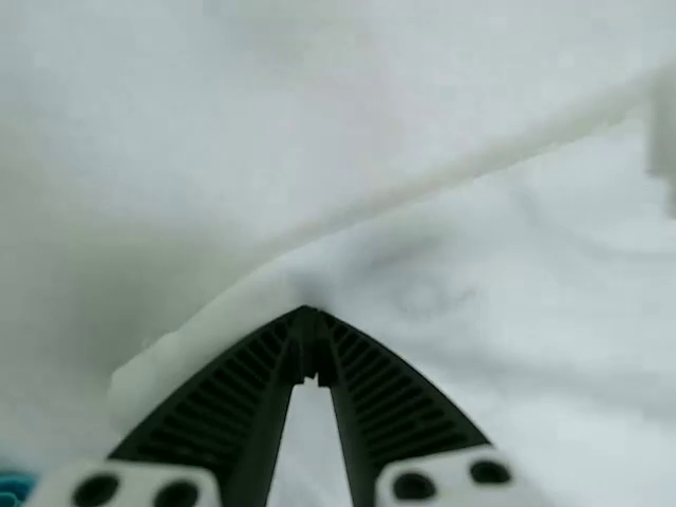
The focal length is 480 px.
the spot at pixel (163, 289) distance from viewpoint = 10.8 centimetres
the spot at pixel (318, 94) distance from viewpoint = 9.8 centimetres
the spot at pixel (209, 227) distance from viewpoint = 10.6 centimetres
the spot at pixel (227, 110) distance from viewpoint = 9.6 centimetres
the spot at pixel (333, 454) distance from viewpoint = 13.3 centimetres
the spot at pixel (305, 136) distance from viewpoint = 10.2 centimetres
